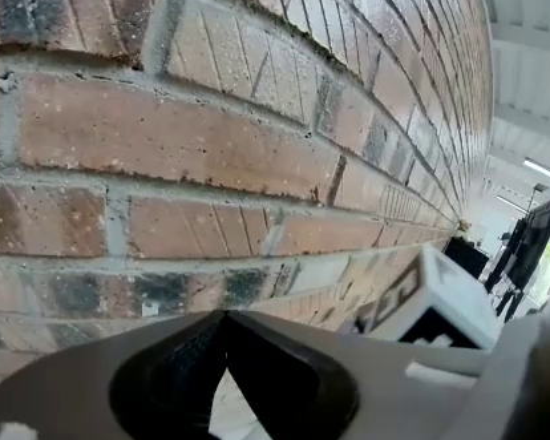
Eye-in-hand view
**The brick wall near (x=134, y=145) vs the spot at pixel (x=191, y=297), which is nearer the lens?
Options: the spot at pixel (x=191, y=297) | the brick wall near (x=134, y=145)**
the brick wall near (x=134, y=145)

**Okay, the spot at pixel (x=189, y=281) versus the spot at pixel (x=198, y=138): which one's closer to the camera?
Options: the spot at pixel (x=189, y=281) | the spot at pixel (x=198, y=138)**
the spot at pixel (x=198, y=138)

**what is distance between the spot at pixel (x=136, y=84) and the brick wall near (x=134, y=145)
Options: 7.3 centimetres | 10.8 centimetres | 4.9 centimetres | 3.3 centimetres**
3.3 centimetres

